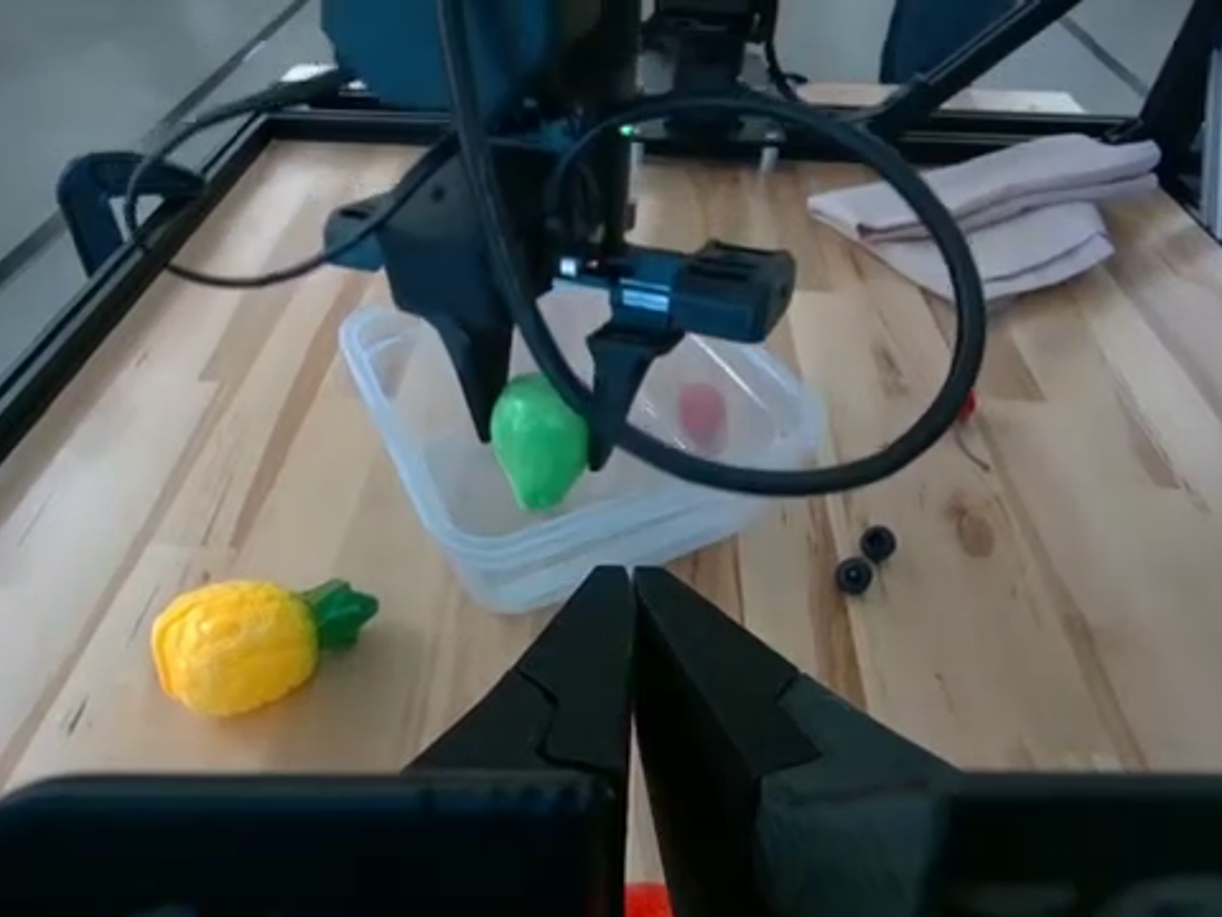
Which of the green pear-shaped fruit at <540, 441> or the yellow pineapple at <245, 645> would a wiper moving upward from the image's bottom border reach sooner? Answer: The yellow pineapple
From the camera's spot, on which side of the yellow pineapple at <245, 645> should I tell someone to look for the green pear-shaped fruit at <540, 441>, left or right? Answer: Right
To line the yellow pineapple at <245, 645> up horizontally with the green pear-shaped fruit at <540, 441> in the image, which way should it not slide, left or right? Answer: Left
